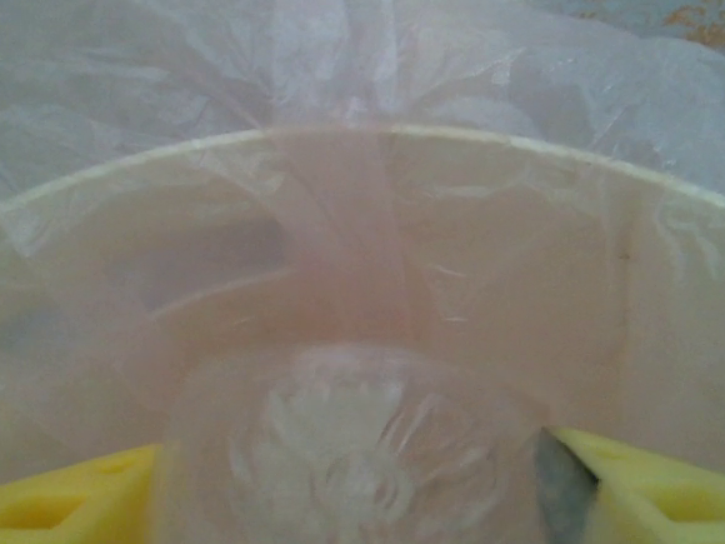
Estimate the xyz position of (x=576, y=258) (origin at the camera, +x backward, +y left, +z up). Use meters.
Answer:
(-0.111, -0.048, 0.003)

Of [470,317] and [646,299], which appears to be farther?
[470,317]

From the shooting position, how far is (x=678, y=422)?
0.13 m

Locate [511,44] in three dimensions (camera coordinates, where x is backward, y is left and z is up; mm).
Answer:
(-239, -73, 111)

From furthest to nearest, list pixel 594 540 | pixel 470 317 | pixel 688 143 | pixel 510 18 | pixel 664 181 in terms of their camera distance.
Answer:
pixel 688 143 > pixel 510 18 > pixel 470 317 > pixel 664 181 > pixel 594 540

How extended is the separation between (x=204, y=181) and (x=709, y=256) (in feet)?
0.33

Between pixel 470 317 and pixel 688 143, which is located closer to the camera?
pixel 470 317

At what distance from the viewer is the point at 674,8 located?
0.760ft

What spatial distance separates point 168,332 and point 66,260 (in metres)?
0.04

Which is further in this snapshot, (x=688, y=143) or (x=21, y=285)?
(x=688, y=143)

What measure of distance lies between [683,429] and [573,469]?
6.9cm

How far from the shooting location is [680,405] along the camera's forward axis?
0.400 ft

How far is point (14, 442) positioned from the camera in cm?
12.4

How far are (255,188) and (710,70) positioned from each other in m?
0.28

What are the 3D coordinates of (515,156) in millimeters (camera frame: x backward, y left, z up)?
(-98, -30, 23)

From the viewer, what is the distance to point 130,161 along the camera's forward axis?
9.3 cm

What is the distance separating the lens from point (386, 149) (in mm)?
101

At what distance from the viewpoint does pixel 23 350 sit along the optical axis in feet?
0.37

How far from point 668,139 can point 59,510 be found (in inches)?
13.65

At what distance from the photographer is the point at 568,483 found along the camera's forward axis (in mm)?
79

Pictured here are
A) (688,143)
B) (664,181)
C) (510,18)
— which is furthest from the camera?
(688,143)

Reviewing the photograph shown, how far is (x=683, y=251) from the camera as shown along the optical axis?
9.6 cm
